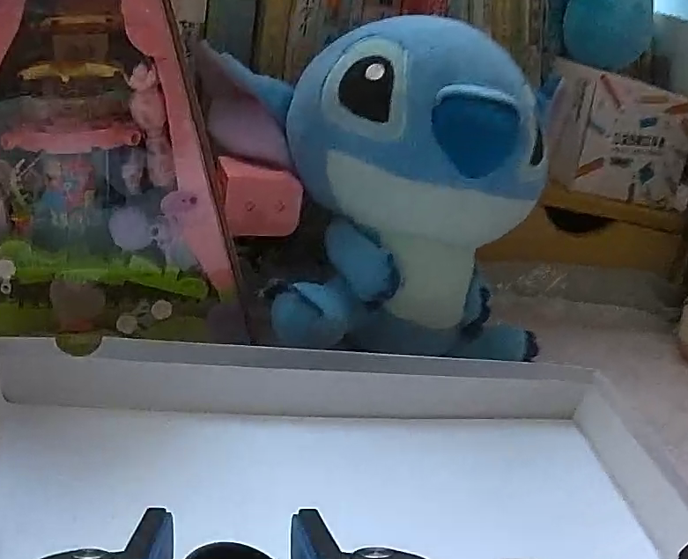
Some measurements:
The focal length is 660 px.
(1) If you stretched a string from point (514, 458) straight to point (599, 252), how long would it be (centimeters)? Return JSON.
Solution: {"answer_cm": 25.3}
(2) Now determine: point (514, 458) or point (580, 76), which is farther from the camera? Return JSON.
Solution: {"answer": "point (580, 76)"}
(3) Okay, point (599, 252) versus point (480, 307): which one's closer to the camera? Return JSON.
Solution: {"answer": "point (480, 307)"}
